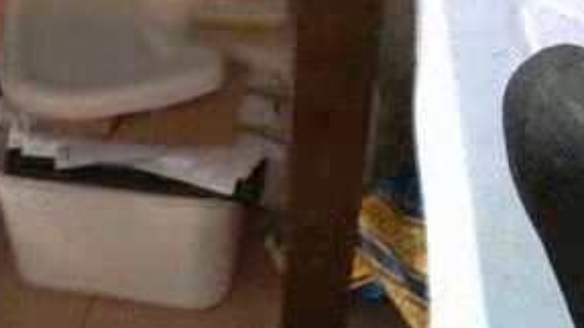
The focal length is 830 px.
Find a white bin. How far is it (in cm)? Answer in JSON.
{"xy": [151, 249], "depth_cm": 104.0}
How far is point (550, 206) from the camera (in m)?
0.091
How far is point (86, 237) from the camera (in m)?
1.052
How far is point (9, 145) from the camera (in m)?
1.013
